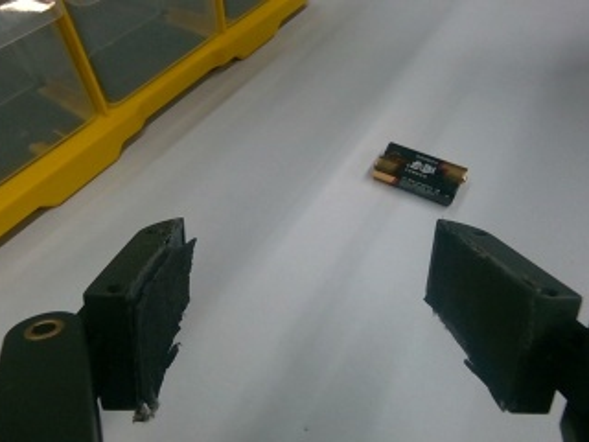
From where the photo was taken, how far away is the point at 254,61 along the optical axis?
1.106 ft

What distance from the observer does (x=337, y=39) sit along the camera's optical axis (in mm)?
362

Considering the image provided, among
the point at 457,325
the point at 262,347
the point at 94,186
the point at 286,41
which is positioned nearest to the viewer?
the point at 457,325

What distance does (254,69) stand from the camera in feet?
1.081

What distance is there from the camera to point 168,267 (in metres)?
0.083

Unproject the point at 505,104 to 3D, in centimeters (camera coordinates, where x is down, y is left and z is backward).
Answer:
(-8.8, -15.9, -30.8)

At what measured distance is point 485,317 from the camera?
8.3 centimetres

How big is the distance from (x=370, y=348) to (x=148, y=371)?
0.139 meters

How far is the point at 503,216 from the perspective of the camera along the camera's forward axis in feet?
0.795

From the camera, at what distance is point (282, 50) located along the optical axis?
0.349 m

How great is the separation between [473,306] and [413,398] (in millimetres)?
111

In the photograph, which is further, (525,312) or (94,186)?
(94,186)

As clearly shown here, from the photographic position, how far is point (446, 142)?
0.281 metres

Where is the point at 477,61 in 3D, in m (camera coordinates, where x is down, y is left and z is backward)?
(-0.134, -0.154, -0.343)

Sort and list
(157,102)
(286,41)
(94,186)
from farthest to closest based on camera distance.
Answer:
(286,41)
(157,102)
(94,186)

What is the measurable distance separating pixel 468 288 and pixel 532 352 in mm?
19

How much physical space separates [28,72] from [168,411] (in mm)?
182

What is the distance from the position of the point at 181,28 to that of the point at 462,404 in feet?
0.919

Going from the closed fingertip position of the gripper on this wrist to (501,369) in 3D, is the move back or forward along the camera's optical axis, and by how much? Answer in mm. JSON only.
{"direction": "back", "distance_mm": 36}

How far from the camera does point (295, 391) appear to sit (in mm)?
178

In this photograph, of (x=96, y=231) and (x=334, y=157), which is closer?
(x=96, y=231)

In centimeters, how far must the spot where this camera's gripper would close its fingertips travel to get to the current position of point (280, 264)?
10.6

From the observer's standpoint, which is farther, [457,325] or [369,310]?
[369,310]

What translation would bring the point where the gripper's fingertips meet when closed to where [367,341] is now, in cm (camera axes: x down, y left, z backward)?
(5.0, -3.1, -7.9)

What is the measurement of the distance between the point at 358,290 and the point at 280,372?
0.191ft

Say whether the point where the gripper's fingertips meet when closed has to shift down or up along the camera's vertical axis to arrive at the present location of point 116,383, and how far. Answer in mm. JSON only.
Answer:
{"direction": "down", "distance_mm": 21}

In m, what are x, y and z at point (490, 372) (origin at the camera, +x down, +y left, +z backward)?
(0.030, -0.039, -0.081)
